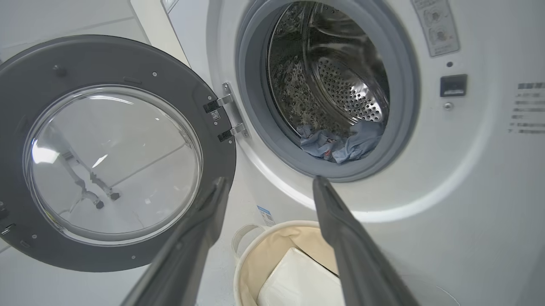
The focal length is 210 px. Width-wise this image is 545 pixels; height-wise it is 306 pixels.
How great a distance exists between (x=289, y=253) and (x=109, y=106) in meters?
0.497

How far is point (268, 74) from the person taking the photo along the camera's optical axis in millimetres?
489

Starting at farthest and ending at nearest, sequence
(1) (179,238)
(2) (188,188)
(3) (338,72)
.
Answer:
1. (3) (338,72)
2. (2) (188,188)
3. (1) (179,238)

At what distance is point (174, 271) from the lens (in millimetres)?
62

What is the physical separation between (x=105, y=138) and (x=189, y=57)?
0.247 metres

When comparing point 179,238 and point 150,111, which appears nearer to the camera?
point 179,238

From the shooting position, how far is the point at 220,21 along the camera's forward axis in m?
0.389

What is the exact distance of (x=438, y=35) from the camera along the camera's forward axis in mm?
198

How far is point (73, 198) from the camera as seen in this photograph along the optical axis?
1.225ft

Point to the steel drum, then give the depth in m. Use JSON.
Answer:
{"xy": [340, 80], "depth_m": 0.642}

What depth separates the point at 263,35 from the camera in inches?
15.83

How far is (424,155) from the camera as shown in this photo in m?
0.267

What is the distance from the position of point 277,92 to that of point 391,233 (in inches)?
15.10

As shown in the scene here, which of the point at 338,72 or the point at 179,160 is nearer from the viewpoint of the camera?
the point at 179,160

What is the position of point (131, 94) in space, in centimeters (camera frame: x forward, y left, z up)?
(38.5, 25.8, 10.6)

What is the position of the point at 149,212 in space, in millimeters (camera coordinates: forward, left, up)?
(448, 262, -131)

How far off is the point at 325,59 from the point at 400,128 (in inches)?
17.13

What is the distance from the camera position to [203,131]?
46.1 cm
